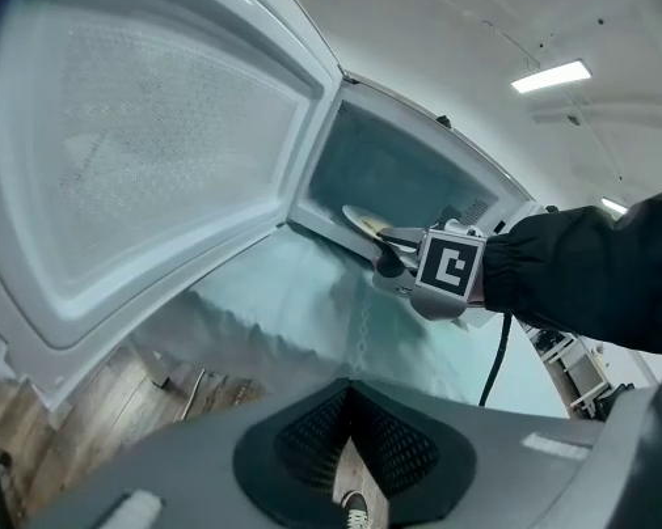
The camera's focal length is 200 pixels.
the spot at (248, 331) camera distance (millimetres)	182
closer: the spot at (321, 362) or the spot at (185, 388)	spot at (321, 362)
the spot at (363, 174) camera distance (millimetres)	502
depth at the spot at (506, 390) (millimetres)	235
